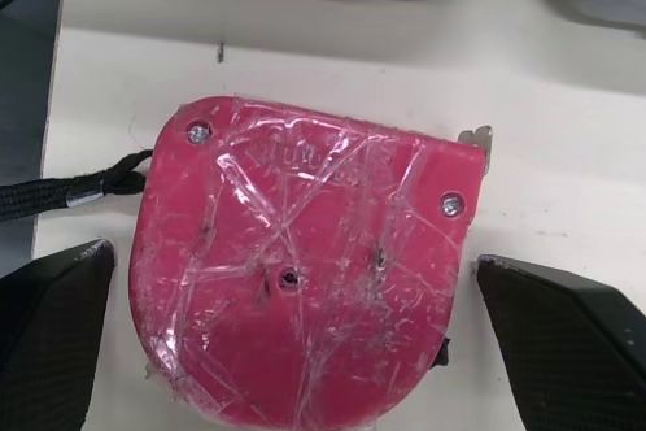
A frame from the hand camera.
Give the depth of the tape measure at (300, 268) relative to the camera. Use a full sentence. The depth of the tape measure at (300, 268) is 8.6 cm.
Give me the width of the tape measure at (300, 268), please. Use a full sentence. The true width of the tape measure at (300, 268) is 5.6 cm.
